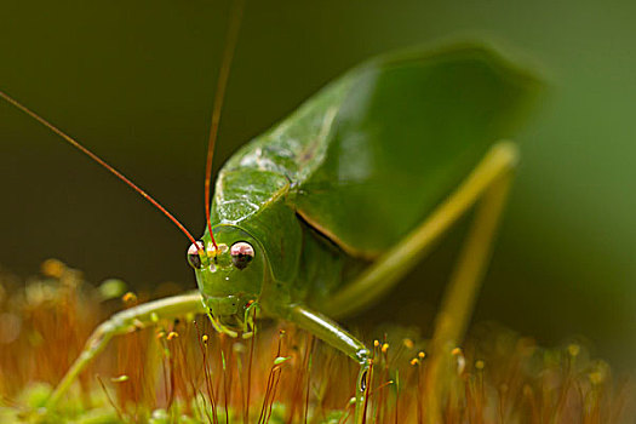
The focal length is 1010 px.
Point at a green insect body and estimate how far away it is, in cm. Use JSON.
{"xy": [356, 172], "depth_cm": 6.8}
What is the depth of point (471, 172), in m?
0.081
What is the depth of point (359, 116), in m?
0.069
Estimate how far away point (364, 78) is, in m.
0.071
